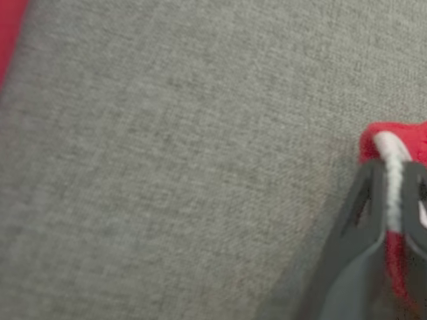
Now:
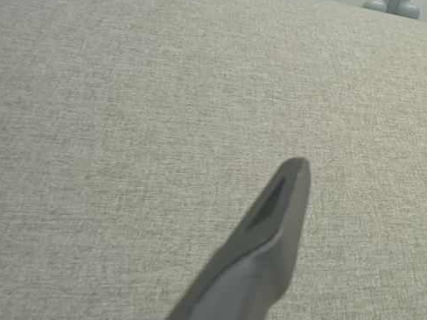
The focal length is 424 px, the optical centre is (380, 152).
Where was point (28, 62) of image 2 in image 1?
[205, 1]
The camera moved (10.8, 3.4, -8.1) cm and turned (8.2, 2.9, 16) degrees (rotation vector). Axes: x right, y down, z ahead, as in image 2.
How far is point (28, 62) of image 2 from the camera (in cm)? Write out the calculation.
Match in image 1: (205, 1)
Lens distortion: too large to triangulate
Depth ≈ 19.8 cm
